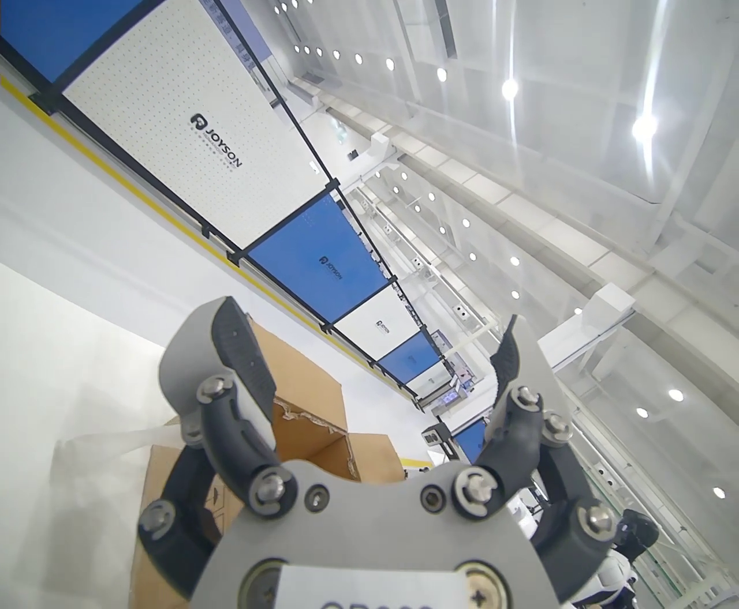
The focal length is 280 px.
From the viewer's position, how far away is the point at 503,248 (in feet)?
24.036

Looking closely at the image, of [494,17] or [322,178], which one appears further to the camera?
[494,17]

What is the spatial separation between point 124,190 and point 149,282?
763 mm

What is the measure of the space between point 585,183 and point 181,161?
22.158 feet

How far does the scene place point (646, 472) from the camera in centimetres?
613.1

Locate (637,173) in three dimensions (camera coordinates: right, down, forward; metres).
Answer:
(4.598, -2.306, 4.510)

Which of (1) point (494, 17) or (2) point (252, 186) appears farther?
(1) point (494, 17)

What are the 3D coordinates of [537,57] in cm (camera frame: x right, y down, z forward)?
(287.2, -442.9, 457.1)

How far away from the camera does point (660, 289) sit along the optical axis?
16.948ft

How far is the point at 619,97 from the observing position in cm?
399.3

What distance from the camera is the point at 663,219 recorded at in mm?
4586

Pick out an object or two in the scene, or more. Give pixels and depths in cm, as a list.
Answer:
- box (313, 391): 54.7 cm

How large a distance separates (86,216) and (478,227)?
7895 mm

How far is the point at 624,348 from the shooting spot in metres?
5.825

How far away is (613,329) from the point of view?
535.4 centimetres

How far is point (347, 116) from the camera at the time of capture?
8456 mm

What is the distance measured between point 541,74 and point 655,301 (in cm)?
487.2

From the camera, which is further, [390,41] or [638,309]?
[390,41]
